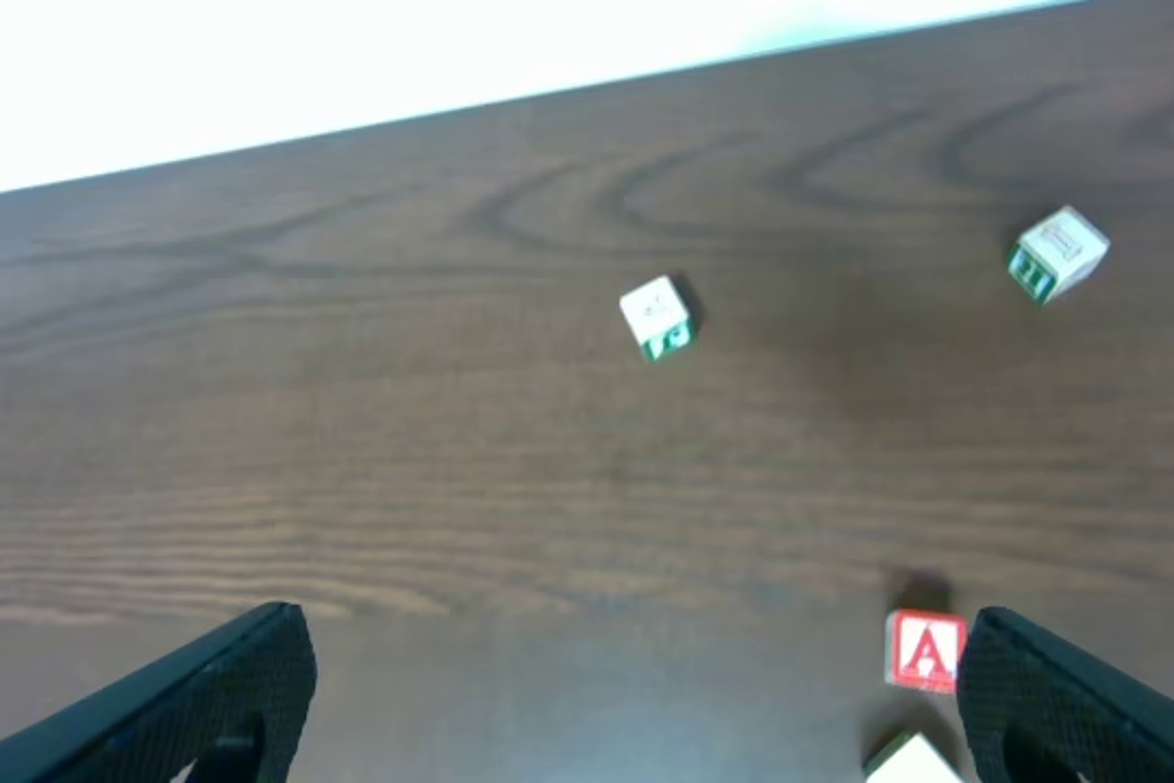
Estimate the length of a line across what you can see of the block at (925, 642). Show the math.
Physical span ≈ 3.1 cm
Edges: (919, 688), (929, 614)
Span in pixels = √((929 − 919)² + (688 − 614)²) = 75 px
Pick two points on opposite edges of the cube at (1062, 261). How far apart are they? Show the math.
Physical span ≈ 3.4 cm
Edges: (1031, 230), (1080, 279)
Span in pixels = √((1080 − 1031)² + (279 − 230)²) = 69 px
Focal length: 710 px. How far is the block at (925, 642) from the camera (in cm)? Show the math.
Depth = focal length × physical span / span in pixels = 710 × 3.1 / 75 = 29.3 cm
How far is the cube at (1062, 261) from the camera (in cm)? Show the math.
Depth = focal length × physical span / span in pixels = 710 × 3.4 / 69 = 35.0 cm
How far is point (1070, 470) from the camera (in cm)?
34.3
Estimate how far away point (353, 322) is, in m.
0.466
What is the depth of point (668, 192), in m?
0.449
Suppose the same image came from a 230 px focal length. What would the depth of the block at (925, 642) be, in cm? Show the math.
Depth = focal length × physical span / span in pixels = 230 × 3.1 / 75 = 9.5 cm
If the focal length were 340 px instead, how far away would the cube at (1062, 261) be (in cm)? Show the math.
Depth = focal length × physical span / span in pixels = 340 × 3.4 / 69 = 16.8 cm
